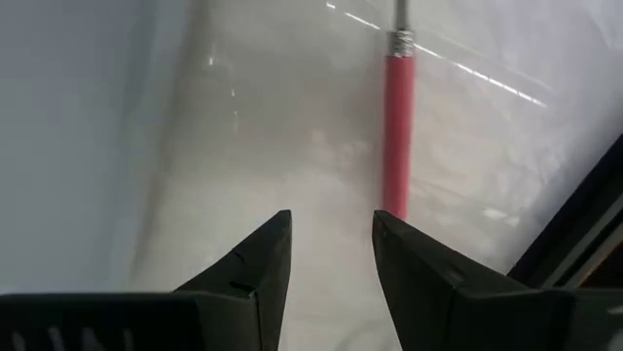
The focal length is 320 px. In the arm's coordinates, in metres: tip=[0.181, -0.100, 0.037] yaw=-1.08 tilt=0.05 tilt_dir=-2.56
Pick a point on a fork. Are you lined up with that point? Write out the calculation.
Fork: pixel (396, 136)
Going straight down, the gripper lands at: (333, 187)
Offset right in the image: about 0.025 m
Offset up in the image: about 0.023 m
Image right, in the arm's axes = (cos(yaw), sin(yaw)) = (cos(-1.08), sin(-1.08)) = (0.471, -0.882)
Image up, in the arm's axes = (-sin(yaw), cos(yaw)) = (0.882, 0.471)
Move = offset right * image right + offset up * image up = 0.025 * (0.471, -0.882) + 0.023 * (0.882, 0.471) = (0.032, -0.011) m
Target = tip + move = (0.181, -0.100) + (0.032, -0.011) = (0.213, -0.111) m
Length of the move = sqrt(0.032^2 + (-0.011)^2) = 0.034 m
Lined up (within 0.02 m)? 0.034 >= 0.02, so no
